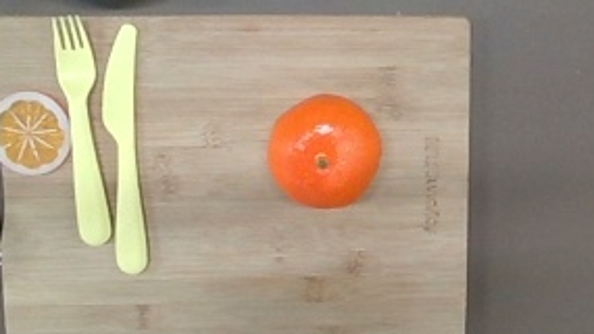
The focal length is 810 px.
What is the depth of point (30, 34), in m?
0.547
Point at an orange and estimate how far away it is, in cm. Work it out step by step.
Pixel: (326, 149)
Opposite edges: (293, 196), (356, 103)
Apparent span = √((356 - 293)² + (196 - 103)²) = 112 px
Actual span ≈ 7.3 cm
Depth = focal length · actual span / apparent span = 810 · 7.3 / 112 = 52.8 cm
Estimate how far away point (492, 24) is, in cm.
57.7
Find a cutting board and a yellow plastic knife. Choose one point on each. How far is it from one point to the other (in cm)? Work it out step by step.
Cutting board: pixel (251, 270), depth ≈ 57.6 cm
Yellow plastic knife: pixel (117, 99), depth ≈ 55.2 cm
Difference across the image ≈ 15.0 cm
Depth difference = 57.6 - 55.2 = 2.4 cm
Distance = √(difference across the image² + depth difference²) = √(15.0² + 2.4²) = 15.2 cm
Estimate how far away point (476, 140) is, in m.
0.586
